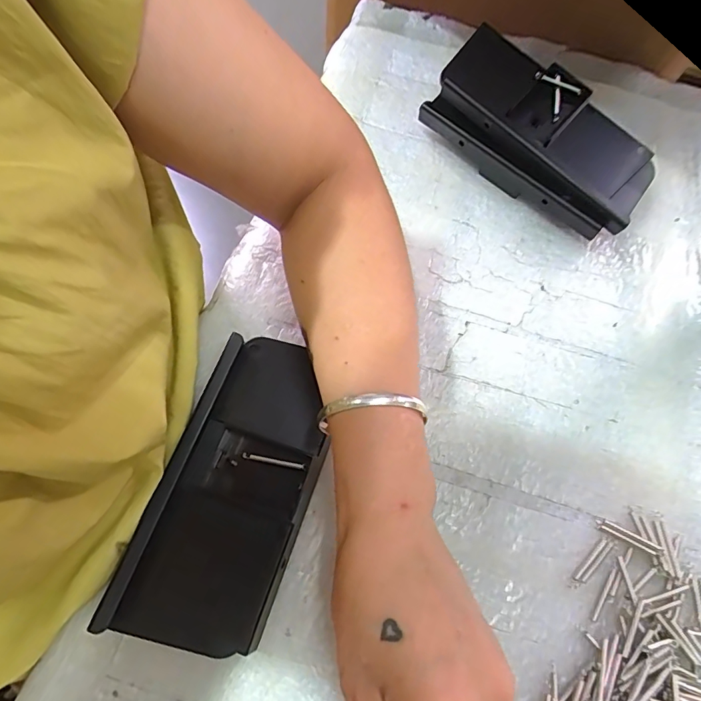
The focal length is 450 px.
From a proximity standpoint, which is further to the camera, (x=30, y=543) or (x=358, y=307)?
(x=358, y=307)

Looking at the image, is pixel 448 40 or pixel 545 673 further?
pixel 448 40

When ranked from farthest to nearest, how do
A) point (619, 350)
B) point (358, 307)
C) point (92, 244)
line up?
point (619, 350), point (358, 307), point (92, 244)

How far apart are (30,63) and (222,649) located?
0.259m

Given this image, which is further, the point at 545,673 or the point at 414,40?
the point at 414,40

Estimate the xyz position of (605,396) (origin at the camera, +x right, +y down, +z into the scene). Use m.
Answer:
(0.173, 0.031, 0.304)

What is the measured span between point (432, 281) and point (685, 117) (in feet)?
0.965

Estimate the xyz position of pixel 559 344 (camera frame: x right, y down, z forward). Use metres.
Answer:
(0.146, -0.004, 0.315)

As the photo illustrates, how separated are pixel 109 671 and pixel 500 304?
0.319 meters

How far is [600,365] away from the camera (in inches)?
12.27

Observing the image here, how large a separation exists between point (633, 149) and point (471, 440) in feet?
0.816

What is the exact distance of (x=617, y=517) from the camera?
0.273 meters

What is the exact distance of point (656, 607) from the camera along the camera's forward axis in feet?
0.828

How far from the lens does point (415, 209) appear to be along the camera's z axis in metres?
0.353

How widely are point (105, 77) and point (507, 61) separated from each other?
32.2 cm

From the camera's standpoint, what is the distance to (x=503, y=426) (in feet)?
0.961

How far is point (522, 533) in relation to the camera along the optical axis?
0.269 meters

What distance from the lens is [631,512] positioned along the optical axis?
0.899 feet

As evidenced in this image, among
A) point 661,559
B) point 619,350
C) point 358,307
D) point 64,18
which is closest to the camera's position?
point 64,18

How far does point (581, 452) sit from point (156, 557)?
10.23 inches

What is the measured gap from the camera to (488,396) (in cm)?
29.9

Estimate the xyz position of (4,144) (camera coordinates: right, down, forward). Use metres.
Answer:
(-0.101, -0.060, 0.131)

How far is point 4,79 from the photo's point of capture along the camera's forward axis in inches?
5.16
